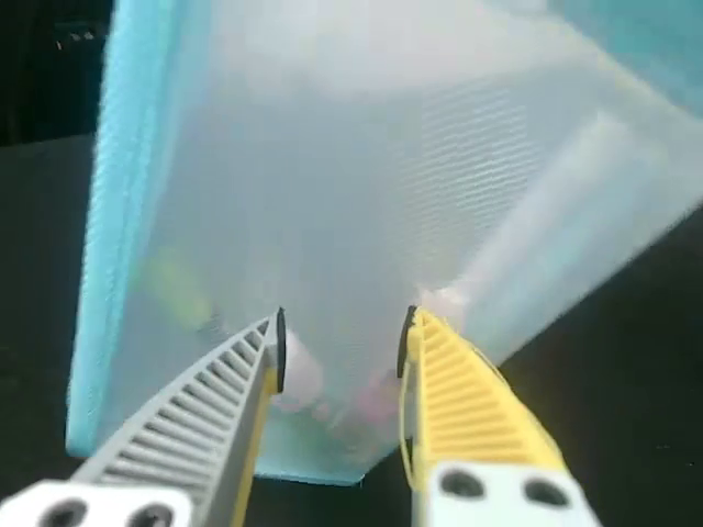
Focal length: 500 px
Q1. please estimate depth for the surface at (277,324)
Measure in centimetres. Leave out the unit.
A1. 12.8

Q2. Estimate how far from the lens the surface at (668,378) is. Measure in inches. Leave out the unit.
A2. 12.3

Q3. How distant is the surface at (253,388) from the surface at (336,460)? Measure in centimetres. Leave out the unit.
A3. 15.7

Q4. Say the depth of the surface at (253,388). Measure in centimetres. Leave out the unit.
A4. 10.5

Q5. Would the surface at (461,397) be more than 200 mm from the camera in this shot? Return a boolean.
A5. False

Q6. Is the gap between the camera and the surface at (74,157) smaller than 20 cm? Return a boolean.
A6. False

